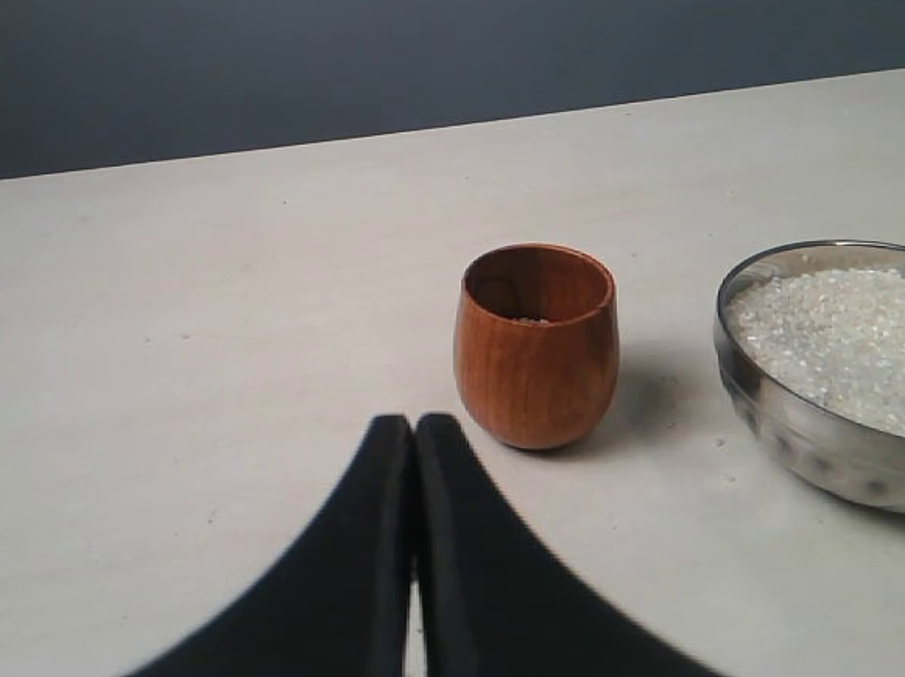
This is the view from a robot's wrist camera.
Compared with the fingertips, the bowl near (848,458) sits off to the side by sixteen centimetres right.
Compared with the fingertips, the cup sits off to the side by five centimetres right.
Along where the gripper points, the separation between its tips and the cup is nineteen centimetres.
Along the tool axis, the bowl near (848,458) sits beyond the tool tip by fourteen centimetres.
